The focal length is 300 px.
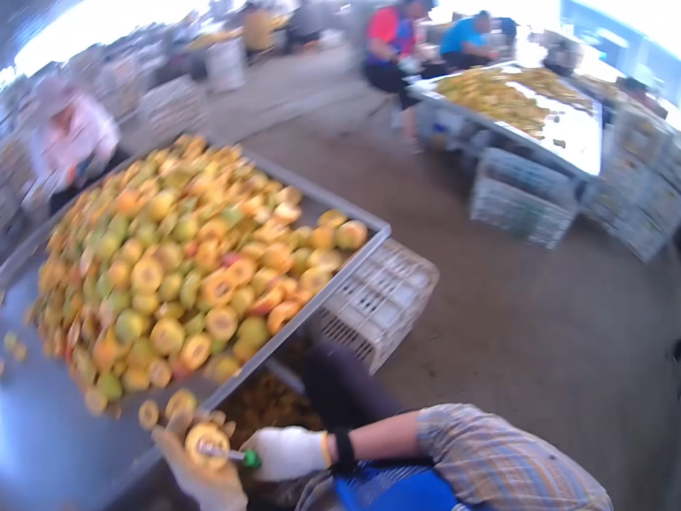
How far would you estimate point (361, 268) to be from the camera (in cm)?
76.5

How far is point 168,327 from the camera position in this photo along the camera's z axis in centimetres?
50.9

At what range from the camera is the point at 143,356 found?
0.483 metres

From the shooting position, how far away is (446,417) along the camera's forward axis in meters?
0.326

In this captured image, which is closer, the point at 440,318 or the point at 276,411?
the point at 276,411

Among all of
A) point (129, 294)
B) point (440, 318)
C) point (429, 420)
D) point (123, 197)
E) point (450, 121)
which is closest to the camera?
point (429, 420)

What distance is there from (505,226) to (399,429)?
1251 mm

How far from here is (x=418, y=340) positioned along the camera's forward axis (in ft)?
3.196

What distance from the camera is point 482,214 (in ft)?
4.368

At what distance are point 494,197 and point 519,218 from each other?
169 mm

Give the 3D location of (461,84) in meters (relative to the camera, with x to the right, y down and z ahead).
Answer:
(0.641, -0.897, 1.287)

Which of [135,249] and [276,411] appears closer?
[135,249]

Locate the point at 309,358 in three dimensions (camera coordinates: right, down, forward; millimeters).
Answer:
(-66, 222, 610)

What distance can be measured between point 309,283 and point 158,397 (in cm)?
42.2

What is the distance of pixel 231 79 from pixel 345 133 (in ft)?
4.888

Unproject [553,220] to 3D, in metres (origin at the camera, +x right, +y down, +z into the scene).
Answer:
(1.006, -0.151, 1.134)

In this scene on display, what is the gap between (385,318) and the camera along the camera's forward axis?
680mm

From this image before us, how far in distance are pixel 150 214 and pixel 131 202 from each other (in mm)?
77

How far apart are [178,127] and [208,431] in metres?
1.547

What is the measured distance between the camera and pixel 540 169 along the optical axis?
1.304 meters

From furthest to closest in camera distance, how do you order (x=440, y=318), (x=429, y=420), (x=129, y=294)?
(x=440, y=318) > (x=129, y=294) > (x=429, y=420)

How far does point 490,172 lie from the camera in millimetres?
1357

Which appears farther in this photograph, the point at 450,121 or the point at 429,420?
the point at 450,121
